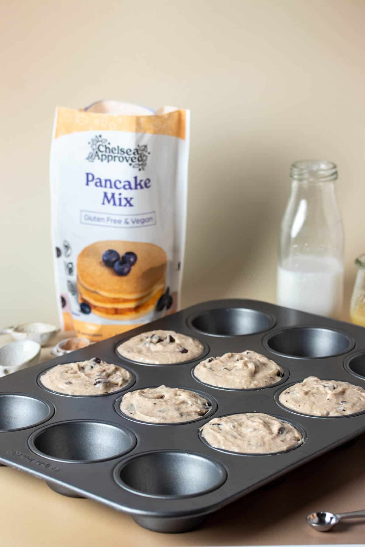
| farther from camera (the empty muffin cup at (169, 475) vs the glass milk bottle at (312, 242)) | The glass milk bottle. |
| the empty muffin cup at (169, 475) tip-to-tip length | 7.8 cm. |
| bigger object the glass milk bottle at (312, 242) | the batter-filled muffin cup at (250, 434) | The glass milk bottle. |
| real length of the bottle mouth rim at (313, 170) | 4.3 cm. |
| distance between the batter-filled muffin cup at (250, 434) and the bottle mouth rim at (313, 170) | 32.3 cm. |
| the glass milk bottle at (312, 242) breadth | 5.9 cm. |
